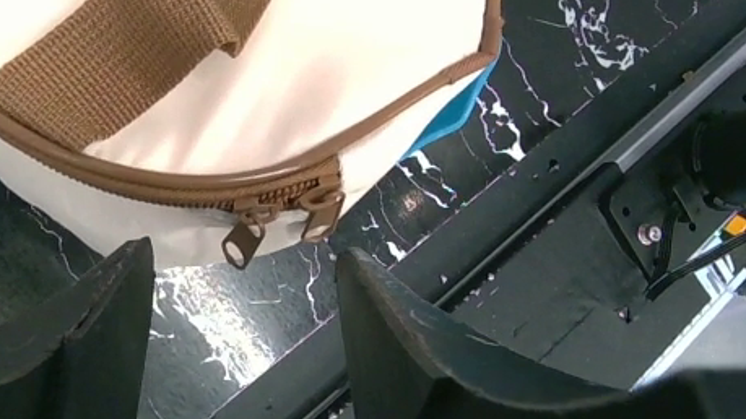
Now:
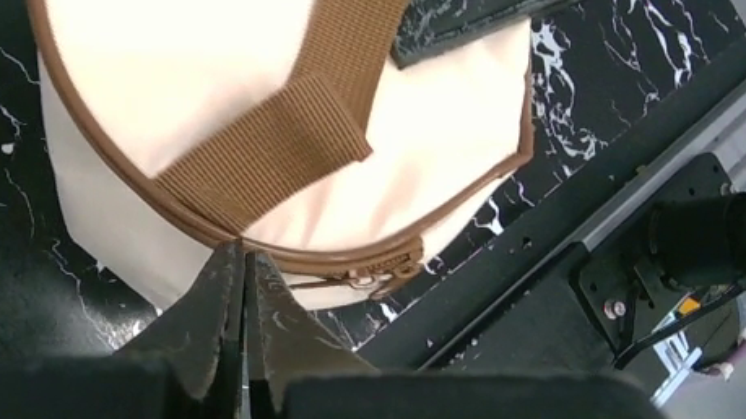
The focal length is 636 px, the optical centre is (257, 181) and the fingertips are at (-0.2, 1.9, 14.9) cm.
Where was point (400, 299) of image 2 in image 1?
[408, 236]
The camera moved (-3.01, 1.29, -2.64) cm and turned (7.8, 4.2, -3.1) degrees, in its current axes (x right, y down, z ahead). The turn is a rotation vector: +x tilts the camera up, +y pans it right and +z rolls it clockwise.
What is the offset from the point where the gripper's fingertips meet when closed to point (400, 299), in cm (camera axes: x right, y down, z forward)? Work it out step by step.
In image 1: (408, 236)
Lens distortion: small
Without the rotation = (408, 236) rotated by (-7.8, -4.2, 3.1) degrees = (357, 330)
Shift in x = 357 − 400 = -43 px
Pixels from centre = 357 − 257 = 100 px
Depth = (focal length × move right − pixels from centre × move ahead) / shift = (636 × (-3.01) − 100 × (-2.64)) / (-43) = (-1914.36 − (-264)) / (-43) = -1650.36 / (-43) = 38.4 cm
Right of the camera = (x − centre x) × depth / focal length = (400 − 257) × 38.4 / 636 = 8.6 cm
Down from the camera = (y − centre y) × depth / focal length = (299 − 181) × 38.4 / 636 = 7.1 cm
From the fingertips = (right, down, depth) − fingertips = (8.6, 7.1, 38.4) − (-0.2, 1.9, 14.9) = (8.8, 5.2, 23.5) cm
Between the fingers? no
